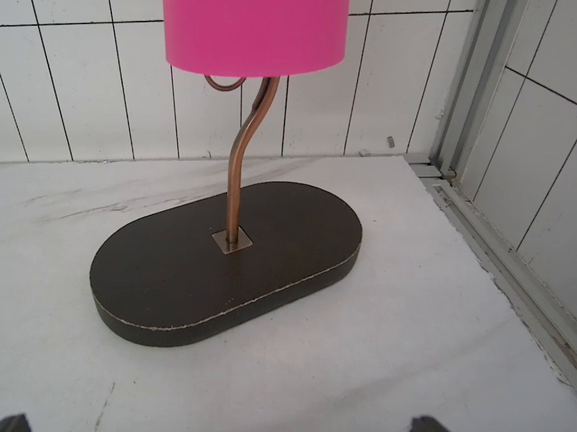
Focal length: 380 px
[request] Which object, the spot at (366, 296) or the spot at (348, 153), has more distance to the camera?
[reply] The spot at (348, 153)
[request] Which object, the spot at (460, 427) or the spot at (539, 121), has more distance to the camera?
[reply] The spot at (539, 121)
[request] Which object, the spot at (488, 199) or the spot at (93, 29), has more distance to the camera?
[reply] The spot at (488, 199)
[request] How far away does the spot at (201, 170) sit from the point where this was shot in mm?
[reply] 414 mm
